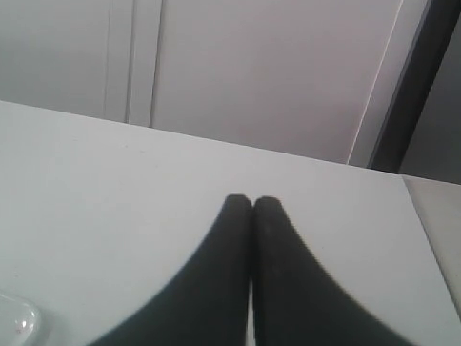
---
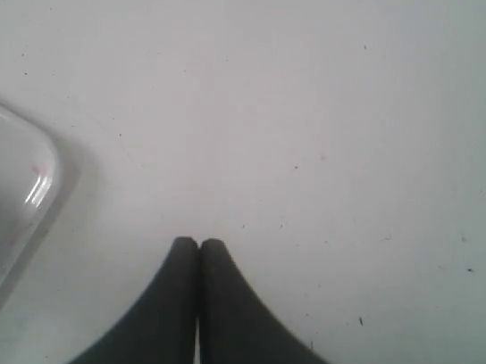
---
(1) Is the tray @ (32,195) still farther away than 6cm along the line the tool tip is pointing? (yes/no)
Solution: Yes
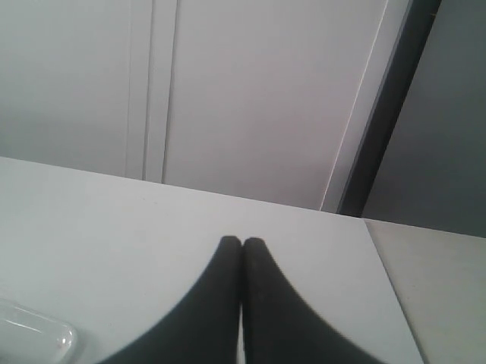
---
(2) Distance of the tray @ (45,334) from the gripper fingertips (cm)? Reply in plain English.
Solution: The tray @ (45,334) is 42cm away.
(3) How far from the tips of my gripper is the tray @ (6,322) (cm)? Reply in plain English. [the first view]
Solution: Looks like 41cm.
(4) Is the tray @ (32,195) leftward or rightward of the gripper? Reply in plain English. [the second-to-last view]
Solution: It's left for the tray @ (32,195).
